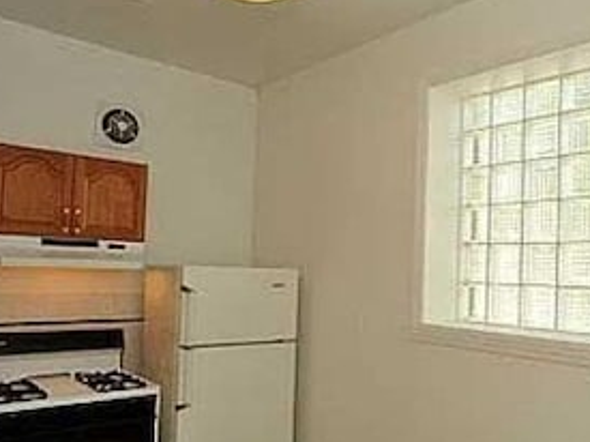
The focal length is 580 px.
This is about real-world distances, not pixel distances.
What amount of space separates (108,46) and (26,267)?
1209 mm

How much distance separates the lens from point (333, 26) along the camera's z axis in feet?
9.09

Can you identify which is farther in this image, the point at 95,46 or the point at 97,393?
the point at 95,46

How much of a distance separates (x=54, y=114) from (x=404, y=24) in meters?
1.82

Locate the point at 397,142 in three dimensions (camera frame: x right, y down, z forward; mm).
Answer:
(493, -364, 2669)

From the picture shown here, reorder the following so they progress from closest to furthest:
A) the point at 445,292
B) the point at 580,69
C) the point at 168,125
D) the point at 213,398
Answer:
the point at 580,69, the point at 445,292, the point at 213,398, the point at 168,125

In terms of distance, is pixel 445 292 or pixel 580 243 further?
pixel 445 292

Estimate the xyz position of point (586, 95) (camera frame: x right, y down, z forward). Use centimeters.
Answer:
(114, -49, 208)

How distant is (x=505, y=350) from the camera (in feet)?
6.75

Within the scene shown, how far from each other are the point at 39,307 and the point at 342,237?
1.51 meters

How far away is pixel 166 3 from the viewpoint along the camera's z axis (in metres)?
2.74

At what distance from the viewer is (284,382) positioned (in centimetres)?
313

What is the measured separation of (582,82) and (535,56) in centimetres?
26

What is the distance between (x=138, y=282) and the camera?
3419mm

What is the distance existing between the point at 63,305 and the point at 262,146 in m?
1.41

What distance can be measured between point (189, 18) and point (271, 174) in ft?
3.52

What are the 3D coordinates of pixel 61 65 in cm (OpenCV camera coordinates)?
(-111, -77, 330)

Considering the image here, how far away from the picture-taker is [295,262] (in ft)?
11.0

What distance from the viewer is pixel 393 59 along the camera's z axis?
108 inches

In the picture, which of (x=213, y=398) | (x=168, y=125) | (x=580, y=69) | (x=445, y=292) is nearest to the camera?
(x=580, y=69)

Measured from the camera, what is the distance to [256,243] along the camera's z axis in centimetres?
376

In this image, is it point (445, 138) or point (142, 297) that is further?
point (142, 297)

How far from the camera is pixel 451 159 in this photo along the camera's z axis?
8.34 ft
